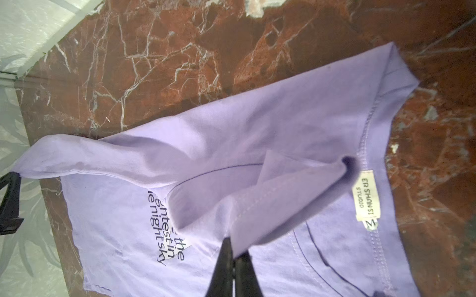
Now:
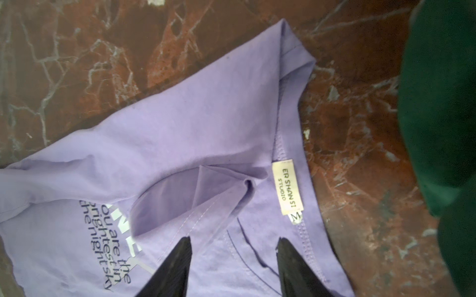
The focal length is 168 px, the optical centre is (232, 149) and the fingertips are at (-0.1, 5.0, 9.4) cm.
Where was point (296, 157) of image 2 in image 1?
[377, 168]
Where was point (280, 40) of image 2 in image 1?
[387, 61]
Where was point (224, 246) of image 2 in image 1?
[286, 240]
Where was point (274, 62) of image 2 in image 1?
[376, 80]
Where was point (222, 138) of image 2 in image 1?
[301, 137]
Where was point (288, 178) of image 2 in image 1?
[368, 187]
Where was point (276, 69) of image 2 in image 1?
[377, 86]
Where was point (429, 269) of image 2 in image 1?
out of view
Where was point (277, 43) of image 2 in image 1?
[384, 63]
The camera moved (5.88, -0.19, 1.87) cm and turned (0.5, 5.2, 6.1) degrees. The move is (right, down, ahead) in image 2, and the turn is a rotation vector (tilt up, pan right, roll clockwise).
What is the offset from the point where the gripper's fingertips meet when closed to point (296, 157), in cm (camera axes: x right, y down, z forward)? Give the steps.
Same point in image 1: (377, 168)
Lens distortion: small
Without the rotation = (377, 168) rotated by (-0.5, -5.2, -6.1) degrees = (354, 154)
Disparity in x = 354 - 296 = 58 px
Pixels from centre = 354 - 232 = 122 px
Depth = (focal length · move right - pixels from centre · move ahead) / disparity = (168 · 5.88 - 122 · 1.87) / 58 = (987.84 - 228.14) / 58 = 759.7 / 58 = 13.1 cm
Right of the camera = (x - centre x) · depth / focal length = (296 - 232) · 13.1 / 168 = 5.0 cm
Down from the camera = (y - centre y) · depth / focal length = (157 - 149) · 13.1 / 168 = 0.6 cm
From the fingertips = (right, down, depth) - fingertips = (5.0, 0.6, 13.1) - (-0.1, 5.0, 9.4) = (5.1, -4.4, 3.7) cm
If I closed now, would that point be between the fingertips? no
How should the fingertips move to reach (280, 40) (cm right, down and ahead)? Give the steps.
Same point in image 1: (387, 61)
Lens distortion: small
Without the rotation = (387, 61) rotated by (-0.5, -5.2, -6.1) degrees = (351, 55)
Disparity in x = 351 - 280 = 71 px
Pixels from centre = 351 - 232 = 119 px
Depth = (focal length · move right - pixels from centre · move ahead) / disparity = (168 · 5.88 - 119 · 1.87) / 71 = (987.84 - 222.53) / 71 = 765.31 / 71 = 10.8 cm
Right of the camera ≈ 3.1 cm
Down from the camera ≈ -6.6 cm
From the fingertips = (right, down, depth) - fingertips = (3.1, -6.6, 10.8) - (-0.1, 5.0, 9.4) = (3.2, -11.6, 1.4) cm
If I closed now, would that point be between the fingertips? no
